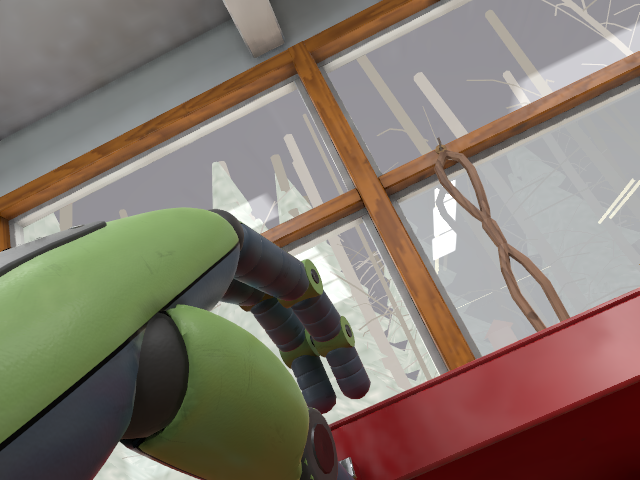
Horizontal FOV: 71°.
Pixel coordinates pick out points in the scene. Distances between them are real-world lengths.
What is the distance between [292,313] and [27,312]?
0.14 meters

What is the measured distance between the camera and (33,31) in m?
1.36

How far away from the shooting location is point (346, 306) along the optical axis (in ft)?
33.92

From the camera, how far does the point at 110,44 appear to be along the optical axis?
4.856 feet

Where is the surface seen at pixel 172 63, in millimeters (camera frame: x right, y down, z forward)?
(-512, -613, 1553)

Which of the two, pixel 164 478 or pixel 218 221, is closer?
pixel 218 221

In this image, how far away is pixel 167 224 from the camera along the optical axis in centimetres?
10.0

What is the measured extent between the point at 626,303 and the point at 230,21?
65.24 inches

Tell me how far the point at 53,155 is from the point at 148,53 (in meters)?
0.48

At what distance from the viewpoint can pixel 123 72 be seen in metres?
1.58

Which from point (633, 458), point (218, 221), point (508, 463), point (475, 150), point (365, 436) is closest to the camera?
point (218, 221)

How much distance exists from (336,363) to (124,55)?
1649 millimetres

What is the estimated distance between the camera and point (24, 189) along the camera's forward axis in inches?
58.34

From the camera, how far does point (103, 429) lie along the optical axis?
6.2cm

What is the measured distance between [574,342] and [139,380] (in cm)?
14.6

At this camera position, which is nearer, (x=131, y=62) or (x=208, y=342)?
(x=208, y=342)

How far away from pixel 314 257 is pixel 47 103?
9018 millimetres

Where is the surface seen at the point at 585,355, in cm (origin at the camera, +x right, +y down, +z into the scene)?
(9.0, 3.9, 15.2)

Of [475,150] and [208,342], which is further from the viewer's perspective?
[475,150]

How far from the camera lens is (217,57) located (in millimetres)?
1509

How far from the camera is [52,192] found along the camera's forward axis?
58.62 inches

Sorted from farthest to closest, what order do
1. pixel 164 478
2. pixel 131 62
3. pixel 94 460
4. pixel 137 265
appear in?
pixel 164 478
pixel 131 62
pixel 137 265
pixel 94 460

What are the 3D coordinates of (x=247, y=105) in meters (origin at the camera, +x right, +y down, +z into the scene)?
(-0.235, -0.436, 1.450)
